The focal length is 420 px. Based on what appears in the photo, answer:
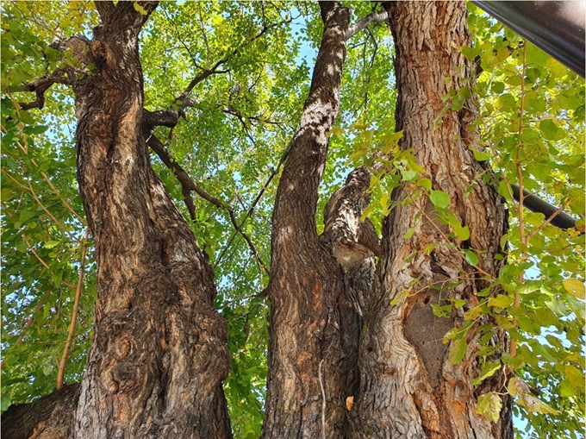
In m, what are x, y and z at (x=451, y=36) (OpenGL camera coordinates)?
(0.86, 1.00, -2.29)

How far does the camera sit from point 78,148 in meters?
2.71

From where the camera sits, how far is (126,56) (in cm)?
321

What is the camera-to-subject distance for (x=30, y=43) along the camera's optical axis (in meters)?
2.24

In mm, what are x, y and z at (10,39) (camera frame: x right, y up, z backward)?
(-1426, 910, -2113)

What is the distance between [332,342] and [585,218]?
4.11 ft

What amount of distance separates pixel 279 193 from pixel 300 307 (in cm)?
92

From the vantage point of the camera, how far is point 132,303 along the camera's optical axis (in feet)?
7.28

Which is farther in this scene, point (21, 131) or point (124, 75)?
point (124, 75)

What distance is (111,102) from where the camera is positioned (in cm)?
291

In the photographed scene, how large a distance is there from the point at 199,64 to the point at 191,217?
389cm

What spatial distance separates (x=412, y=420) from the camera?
5.55ft

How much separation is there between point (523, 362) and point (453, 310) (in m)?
0.50

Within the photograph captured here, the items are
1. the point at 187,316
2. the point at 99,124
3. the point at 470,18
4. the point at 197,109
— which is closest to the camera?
the point at 470,18

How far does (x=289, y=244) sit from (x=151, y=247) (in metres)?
0.81

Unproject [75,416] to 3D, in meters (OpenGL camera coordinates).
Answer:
(-1.02, -0.92, -1.97)

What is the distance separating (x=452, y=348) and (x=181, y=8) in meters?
6.68

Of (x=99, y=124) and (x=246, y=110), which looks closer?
(x=99, y=124)

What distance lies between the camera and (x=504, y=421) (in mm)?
1775

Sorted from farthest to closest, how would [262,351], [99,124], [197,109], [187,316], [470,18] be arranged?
1. [197,109]
2. [262,351]
3. [99,124]
4. [187,316]
5. [470,18]

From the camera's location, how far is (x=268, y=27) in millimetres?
6320

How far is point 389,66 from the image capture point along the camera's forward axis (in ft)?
21.4

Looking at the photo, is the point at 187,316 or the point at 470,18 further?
the point at 187,316
